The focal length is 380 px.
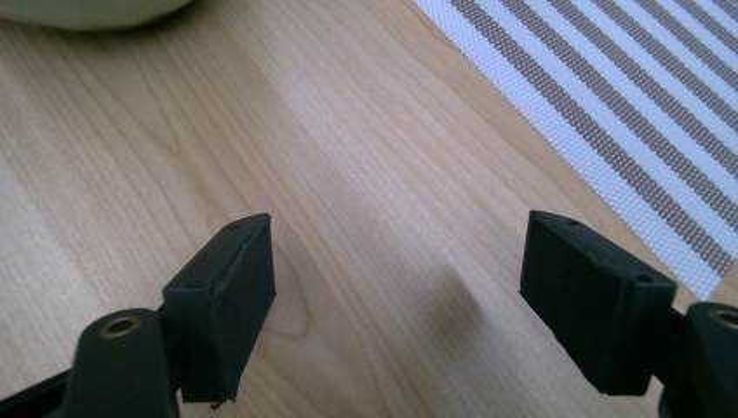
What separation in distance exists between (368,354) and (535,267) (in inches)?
1.96

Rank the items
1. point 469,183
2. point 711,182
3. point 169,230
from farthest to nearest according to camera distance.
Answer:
point 711,182 > point 469,183 > point 169,230

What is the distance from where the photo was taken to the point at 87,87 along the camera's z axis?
0.117m

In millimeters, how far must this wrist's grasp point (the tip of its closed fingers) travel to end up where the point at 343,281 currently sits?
22

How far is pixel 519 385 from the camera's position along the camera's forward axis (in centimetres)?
10.9

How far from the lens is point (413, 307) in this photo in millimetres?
111

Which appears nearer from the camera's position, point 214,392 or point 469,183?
point 214,392

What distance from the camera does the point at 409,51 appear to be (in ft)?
0.483

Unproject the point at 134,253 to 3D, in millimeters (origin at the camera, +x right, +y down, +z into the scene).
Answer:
(-64, 12, 102)

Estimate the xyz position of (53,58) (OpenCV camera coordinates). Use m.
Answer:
(-0.099, -0.047, 0.118)

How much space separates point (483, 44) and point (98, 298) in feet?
0.523

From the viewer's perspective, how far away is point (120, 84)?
0.119 metres

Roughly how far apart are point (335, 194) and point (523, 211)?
0.213 feet

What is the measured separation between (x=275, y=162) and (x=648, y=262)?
133mm

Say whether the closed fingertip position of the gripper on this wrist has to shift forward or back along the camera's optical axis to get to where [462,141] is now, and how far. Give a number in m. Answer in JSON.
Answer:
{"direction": "forward", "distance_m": 0.024}

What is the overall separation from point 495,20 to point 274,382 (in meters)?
0.163

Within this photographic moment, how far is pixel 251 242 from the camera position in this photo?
76 mm

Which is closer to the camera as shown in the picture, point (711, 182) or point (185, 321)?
point (185, 321)

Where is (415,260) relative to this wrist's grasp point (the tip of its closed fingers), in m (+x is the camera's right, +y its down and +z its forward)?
(0.006, 0.009, 0.004)

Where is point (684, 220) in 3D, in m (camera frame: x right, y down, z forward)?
(0.119, 0.004, 0.142)

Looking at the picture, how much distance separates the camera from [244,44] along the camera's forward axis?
134 millimetres

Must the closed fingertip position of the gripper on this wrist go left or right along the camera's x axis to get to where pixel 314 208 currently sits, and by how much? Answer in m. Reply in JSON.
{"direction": "left", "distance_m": 0.025}

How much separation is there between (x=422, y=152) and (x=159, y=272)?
8.9cm

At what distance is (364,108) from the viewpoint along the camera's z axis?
13.3cm

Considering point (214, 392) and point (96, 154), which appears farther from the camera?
point (96, 154)

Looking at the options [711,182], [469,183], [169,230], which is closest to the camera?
[169,230]

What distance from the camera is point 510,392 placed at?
108mm
